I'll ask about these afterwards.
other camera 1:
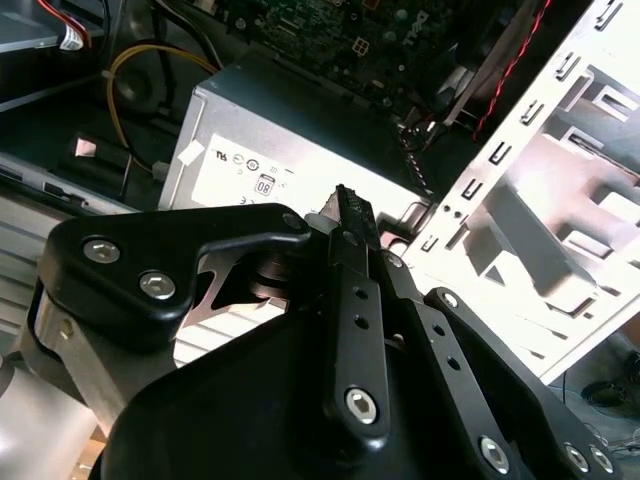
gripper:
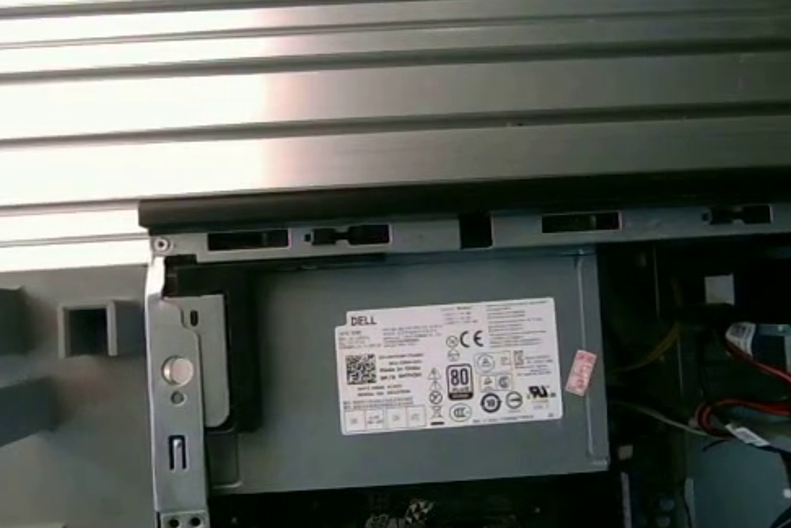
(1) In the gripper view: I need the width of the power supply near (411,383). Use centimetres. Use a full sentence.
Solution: A grasp on the power supply near (411,383) requires a jaw opening of about 8cm.
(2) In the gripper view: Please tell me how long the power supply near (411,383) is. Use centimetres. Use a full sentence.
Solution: In real life, the power supply near (411,383) is about 11cm long.
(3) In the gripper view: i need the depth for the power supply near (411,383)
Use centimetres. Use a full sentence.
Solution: The power supply near (411,383) sits 22cm from the camera.
